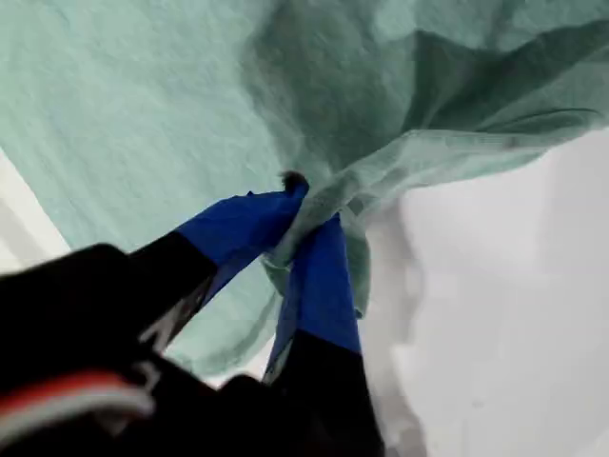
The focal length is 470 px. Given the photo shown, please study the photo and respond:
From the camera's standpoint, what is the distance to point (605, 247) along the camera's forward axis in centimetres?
20.7

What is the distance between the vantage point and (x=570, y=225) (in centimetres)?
20.9

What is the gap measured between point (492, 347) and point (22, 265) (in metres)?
0.34

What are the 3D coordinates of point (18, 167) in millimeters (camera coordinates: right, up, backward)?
(-192, 42, -319)

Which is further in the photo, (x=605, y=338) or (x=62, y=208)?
(x=62, y=208)

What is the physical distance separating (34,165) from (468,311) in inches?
11.34

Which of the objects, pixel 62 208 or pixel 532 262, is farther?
pixel 62 208

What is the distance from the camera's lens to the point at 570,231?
0.21 metres

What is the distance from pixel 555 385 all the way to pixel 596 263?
0.262ft

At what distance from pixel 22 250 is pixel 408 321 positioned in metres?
0.29

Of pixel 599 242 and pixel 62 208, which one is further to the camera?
pixel 62 208

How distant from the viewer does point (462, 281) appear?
0.797 ft

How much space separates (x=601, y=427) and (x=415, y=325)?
11.2 centimetres

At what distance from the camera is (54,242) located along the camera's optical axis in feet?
1.13

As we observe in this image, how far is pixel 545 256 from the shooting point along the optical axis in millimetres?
220

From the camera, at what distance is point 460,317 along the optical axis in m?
0.25

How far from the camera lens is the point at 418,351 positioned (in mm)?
277

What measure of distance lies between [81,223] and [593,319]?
31.3cm

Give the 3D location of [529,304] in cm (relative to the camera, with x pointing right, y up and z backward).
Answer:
(11.4, -3.8, -23.5)

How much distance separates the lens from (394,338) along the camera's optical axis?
28.0 centimetres

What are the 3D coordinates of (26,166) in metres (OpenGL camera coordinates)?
(-0.185, 0.042, -0.317)
